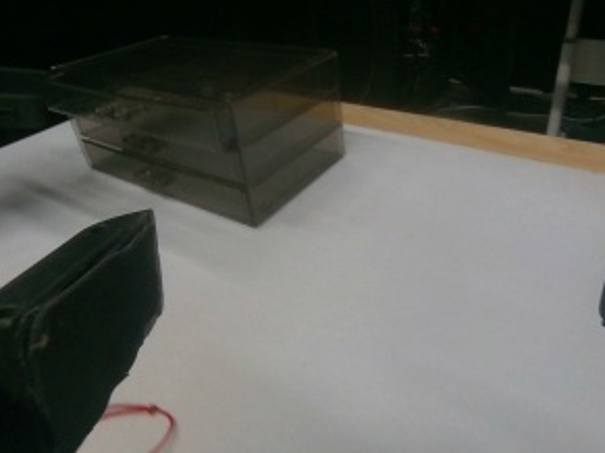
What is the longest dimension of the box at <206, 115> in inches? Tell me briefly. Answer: Maybe 9.9in.
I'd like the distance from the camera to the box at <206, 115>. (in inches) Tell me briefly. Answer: Roughly 12.3in from the viewpoint.
